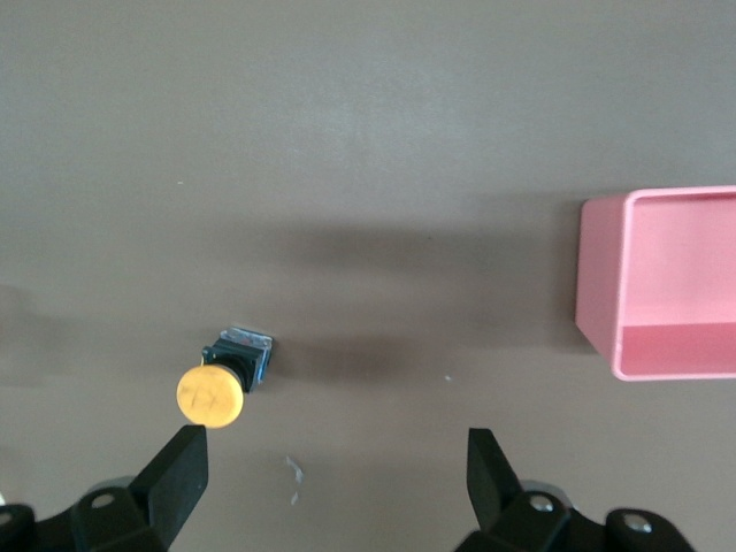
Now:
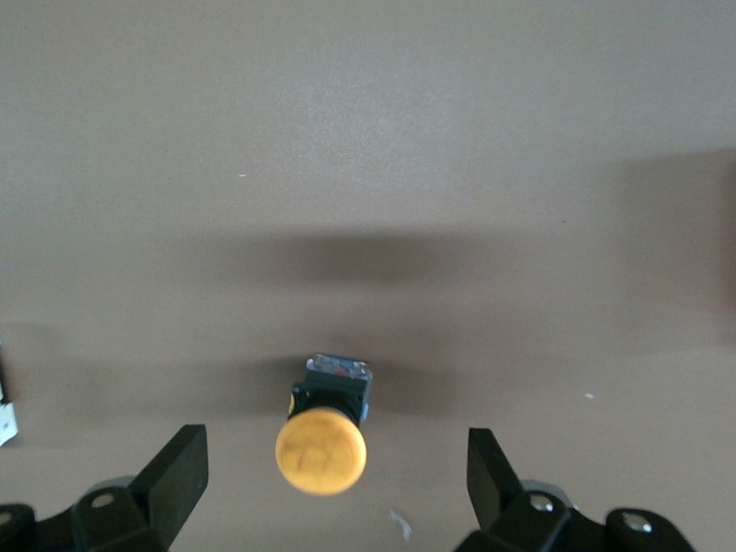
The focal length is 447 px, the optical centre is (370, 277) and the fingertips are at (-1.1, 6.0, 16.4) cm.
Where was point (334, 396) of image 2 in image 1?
[231, 358]
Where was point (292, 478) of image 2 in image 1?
[187, 413]
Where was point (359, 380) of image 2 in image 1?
[257, 349]
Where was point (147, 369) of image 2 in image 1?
[96, 328]
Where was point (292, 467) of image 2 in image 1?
[188, 405]
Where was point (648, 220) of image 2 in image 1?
[496, 241]
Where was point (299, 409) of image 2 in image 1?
[203, 366]
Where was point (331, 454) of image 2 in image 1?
[216, 398]
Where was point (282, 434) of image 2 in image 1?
[182, 380]
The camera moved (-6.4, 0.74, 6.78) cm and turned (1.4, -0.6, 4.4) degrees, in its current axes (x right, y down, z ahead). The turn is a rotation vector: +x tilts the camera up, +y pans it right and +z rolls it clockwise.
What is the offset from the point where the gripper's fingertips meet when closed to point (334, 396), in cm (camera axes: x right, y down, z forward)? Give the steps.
In image 1: (231, 358)
Lens distortion: small
With the camera's turn undone = (231, 358) rotated by (-1.4, 0.6, -4.4) degrees = (242, 379)
Shift in x = 242 − 334 = -92 px
Pixels from centre = 242 − 370 = -128 px
Depth = (focal length × move right − pixels from centre × move ahead) ÷ shift = (447 × (-6.4) − (-128) × 6.78) ÷ (-92) = (-2860.8 − (-867.84)) ÷ (-92) = -1992.96 ÷ (-92) = 21.7 cm
Right of the camera = (x − centre x) × depth ÷ focal length = (334 − 370) × 21.7 ÷ 447 = -1.7 cm
Down from the camera = (y − centre y) × depth ÷ focal length = (396 − 277) × 21.7 ÷ 447 = 5.8 cm
Offset = (right, down, depth) − fingertips = (-1.7, 5.8, 21.7) − (-1.1, 6.0, 16.4) = (-0.6, -0.2, 5.3) cm
Between the fingers? no
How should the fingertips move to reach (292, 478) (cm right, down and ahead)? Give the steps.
In image 1: (187, 413)
Lens distortion: small
With the camera's turn undone = (187, 413) rotated by (-1.4, 0.6, -4.4) degrees = (202, 438)
Shift in x = 202 − 292 = -90 px
Pixels from centre = 202 − 370 = -168 px
Depth = (focal length × move right − pixels from centre × move ahead) ÷ shift = (447 × (-6.4) − (-168) × 6.78) ÷ (-90) = (-2860.8 − (-1139.04)) ÷ (-90) = -1721.76 ÷ (-90) = 19.1 cm
Right of the camera = (x − centre x) × depth ÷ focal length = (292 − 370) × 19.1 ÷ 447 = -3.3 cm
Down from the camera = (y − centre y) × depth ÷ focal length = (478 − 277) × 19.1 ÷ 447 = 8.6 cm
Offset = (right, down, depth) − fingertips = (-3.3, 8.6, 19.1) − (-1.1, 6.0, 16.4) = (-2.2, 2.6, 2.7) cm
Between the fingers? no
